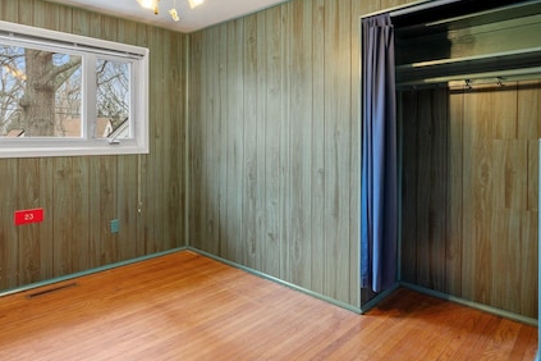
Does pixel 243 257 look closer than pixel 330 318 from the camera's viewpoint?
No

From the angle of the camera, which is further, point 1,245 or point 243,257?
point 243,257

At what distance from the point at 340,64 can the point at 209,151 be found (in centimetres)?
163

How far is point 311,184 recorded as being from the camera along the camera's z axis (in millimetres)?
2985

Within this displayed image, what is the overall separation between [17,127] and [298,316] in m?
2.62

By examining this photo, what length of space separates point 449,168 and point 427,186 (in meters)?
0.21

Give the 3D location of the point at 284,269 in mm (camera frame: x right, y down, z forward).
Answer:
(93, 742, 3207)

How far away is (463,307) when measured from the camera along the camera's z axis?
2972 mm

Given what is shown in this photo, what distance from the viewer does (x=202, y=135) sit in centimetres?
378

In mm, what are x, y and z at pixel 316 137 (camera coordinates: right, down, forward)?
(339, -343, 2914)

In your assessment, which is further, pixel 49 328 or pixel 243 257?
pixel 243 257

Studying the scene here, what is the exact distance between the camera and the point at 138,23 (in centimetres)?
336

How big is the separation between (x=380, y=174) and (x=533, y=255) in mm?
1146

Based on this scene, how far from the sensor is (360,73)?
2637 millimetres

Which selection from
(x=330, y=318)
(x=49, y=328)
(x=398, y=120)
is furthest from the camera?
(x=398, y=120)

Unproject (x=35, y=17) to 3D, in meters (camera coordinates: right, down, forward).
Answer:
(-1.91, -1.33, 2.62)

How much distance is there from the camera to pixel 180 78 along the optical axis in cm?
380

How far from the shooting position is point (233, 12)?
318 centimetres

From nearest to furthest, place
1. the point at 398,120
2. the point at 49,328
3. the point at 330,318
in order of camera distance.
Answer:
the point at 49,328, the point at 330,318, the point at 398,120

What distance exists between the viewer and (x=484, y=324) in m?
2.73

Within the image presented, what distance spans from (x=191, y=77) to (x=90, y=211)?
5.73ft

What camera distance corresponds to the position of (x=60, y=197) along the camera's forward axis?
9.62ft

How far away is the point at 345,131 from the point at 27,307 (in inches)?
105
